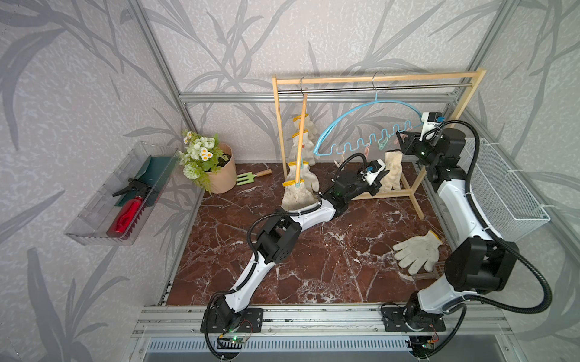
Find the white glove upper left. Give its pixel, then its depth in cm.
(309, 126), 95.8 cm
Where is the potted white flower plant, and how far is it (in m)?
(210, 162), 0.887 m
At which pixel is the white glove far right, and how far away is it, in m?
(414, 252), 0.907 m
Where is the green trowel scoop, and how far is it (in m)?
(147, 187), 0.676 m
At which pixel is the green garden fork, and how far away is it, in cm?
(248, 177), 116.2 cm
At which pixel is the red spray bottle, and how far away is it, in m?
(120, 227), 0.567 m
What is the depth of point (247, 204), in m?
1.050
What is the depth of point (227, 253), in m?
0.907
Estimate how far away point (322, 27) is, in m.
0.784
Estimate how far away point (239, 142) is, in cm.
116.6
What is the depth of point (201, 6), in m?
0.732
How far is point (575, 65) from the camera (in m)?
0.563
